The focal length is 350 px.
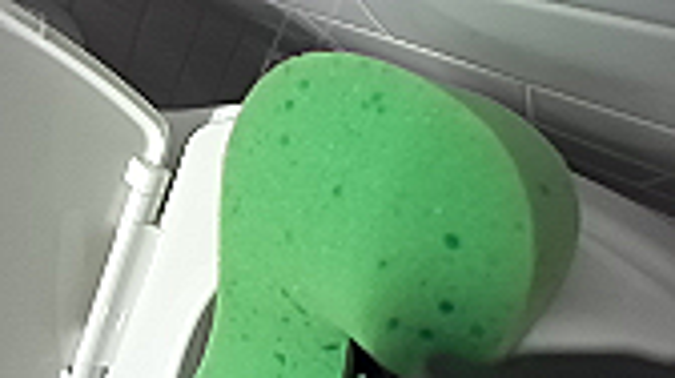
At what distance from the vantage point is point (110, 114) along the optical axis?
0.773ft

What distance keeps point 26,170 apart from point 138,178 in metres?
0.06

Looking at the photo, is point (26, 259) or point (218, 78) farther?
point (218, 78)

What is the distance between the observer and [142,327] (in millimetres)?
264

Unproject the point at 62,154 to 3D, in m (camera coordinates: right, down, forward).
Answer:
(-0.176, -0.025, 0.231)

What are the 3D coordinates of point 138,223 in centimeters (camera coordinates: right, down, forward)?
(-13.9, 2.3, 25.7)

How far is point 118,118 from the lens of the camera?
0.784ft

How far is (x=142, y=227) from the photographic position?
25.8 centimetres

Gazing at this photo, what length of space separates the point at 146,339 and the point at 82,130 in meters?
0.16

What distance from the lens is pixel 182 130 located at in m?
0.27

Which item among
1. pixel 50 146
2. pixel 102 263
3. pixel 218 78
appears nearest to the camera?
pixel 50 146

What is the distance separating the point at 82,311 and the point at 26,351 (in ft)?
0.15

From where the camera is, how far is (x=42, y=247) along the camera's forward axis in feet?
0.80

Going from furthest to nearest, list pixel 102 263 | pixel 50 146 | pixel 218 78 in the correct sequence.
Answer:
pixel 218 78, pixel 102 263, pixel 50 146

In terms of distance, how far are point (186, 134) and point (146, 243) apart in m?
0.09

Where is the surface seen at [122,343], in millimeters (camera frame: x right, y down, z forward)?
(-159, 117, 270)

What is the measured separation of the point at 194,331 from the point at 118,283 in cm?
6.9

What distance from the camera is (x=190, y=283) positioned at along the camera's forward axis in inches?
9.78

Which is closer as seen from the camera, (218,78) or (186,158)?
(186,158)

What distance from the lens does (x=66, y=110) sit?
220 mm

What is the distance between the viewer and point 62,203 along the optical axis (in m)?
0.24
